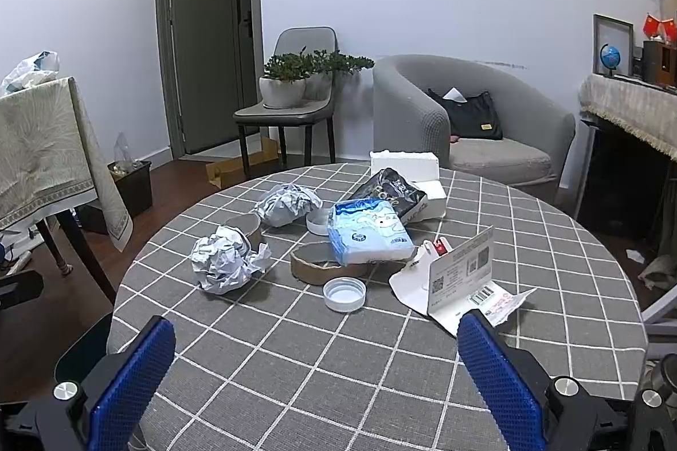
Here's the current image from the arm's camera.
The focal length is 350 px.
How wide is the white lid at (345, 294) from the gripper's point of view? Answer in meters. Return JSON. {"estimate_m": 0.032}
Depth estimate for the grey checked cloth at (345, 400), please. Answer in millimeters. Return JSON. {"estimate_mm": 178}
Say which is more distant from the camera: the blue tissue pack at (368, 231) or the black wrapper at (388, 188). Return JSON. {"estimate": "black wrapper"}
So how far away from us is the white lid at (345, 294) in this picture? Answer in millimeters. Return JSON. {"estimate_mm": 257}
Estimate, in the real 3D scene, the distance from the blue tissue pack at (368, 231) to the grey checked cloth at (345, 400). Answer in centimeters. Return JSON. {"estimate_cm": 13.2}
